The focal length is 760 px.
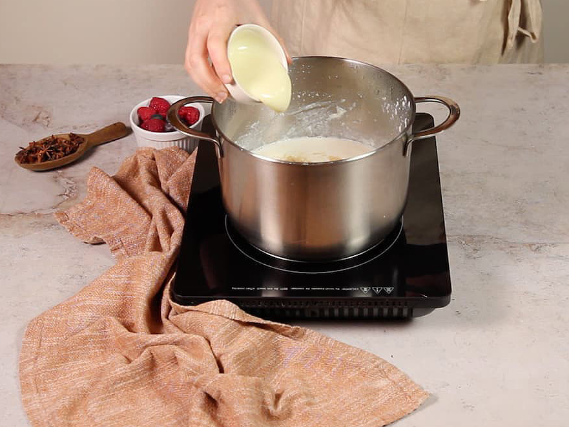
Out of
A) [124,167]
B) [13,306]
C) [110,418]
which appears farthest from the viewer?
[124,167]

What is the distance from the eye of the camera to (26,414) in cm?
86

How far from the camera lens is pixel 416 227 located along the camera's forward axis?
1.00 metres

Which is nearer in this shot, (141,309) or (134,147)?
(141,309)

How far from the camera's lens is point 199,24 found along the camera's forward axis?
95 centimetres

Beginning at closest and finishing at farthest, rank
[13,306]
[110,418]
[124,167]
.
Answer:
[110,418]
[13,306]
[124,167]

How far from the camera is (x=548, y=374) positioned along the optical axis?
878 mm

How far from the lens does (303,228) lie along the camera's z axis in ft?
2.98

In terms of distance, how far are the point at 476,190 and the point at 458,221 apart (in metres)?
0.08

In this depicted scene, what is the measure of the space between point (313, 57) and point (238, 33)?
161 mm

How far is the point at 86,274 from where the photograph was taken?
1047mm

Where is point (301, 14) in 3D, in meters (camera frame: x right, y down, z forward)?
(0.03, -0.41, 1.56)

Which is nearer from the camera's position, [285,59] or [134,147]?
[285,59]

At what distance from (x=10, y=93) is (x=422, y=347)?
926 millimetres

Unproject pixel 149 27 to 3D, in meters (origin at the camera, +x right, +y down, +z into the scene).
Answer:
(-0.44, -0.61, 2.50)

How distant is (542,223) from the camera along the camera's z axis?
1096mm

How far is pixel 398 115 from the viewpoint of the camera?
1026 mm

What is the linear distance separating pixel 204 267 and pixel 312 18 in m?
0.76

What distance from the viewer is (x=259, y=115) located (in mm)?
1130

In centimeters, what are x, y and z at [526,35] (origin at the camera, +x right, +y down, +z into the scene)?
(50, -37, 156)

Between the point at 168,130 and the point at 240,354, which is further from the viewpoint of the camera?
the point at 168,130

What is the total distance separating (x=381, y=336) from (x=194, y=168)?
1.31 ft

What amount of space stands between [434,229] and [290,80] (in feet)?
0.91
